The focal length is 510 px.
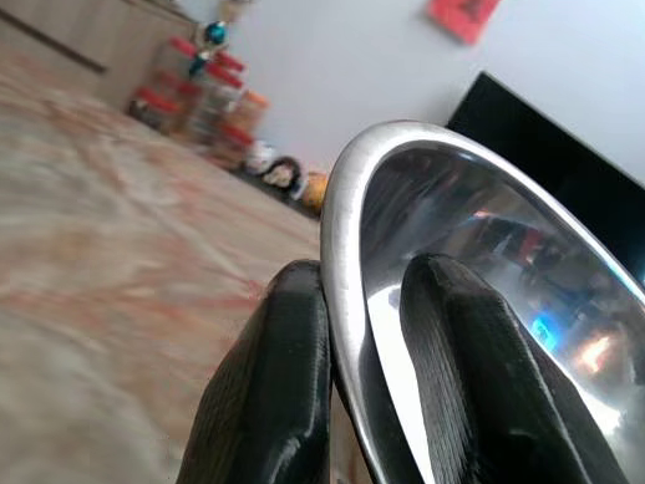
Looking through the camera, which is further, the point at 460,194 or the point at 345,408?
the point at 460,194

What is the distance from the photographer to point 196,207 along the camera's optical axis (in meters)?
0.677

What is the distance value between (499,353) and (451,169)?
3.87 inches

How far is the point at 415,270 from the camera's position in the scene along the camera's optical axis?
0.091 metres

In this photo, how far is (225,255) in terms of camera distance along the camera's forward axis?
23.40 inches

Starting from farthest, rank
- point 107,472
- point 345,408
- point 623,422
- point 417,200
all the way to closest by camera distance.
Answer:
1. point 107,472
2. point 623,422
3. point 417,200
4. point 345,408

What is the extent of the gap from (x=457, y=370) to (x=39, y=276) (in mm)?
386

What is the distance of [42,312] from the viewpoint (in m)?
0.346

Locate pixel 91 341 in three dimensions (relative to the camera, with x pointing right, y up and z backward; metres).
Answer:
(-0.158, -0.068, -0.349)

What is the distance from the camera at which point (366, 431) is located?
0.069 metres

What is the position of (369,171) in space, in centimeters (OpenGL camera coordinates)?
(1.0, 1.6, -11.1)

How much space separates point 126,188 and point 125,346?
29.4 cm

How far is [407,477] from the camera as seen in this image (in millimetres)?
66

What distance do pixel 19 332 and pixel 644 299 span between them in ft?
1.112

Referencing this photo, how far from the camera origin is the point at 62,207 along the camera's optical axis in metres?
0.488

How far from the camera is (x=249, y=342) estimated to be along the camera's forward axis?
6.8 centimetres

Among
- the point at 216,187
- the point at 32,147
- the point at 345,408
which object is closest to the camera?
the point at 345,408

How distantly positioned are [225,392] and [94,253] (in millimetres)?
428

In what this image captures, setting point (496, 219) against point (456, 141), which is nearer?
point (456, 141)

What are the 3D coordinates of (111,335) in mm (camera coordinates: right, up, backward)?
(-151, -67, -365)

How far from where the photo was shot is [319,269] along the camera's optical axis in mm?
88

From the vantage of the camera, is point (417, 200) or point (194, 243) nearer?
point (417, 200)

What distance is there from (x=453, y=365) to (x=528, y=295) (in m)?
0.135
